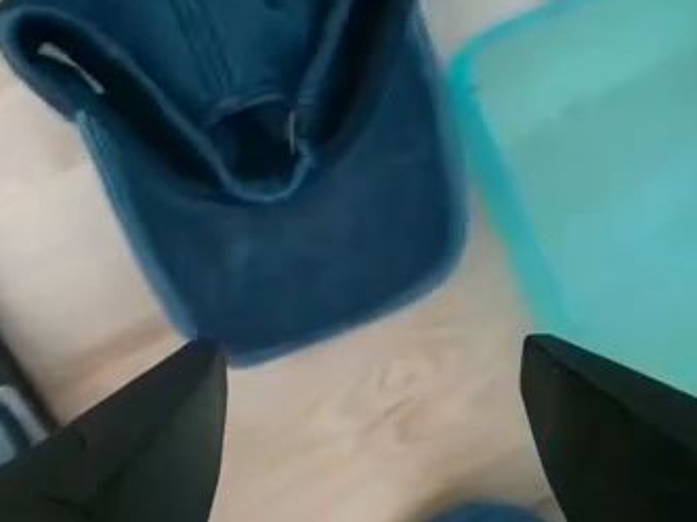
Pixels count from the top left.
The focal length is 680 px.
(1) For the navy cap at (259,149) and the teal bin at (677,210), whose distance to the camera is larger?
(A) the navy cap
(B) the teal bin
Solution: (B)
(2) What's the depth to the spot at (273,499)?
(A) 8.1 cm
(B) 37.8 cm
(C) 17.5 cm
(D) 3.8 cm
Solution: (B)
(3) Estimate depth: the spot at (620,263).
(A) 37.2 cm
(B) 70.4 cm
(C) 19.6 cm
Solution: (A)
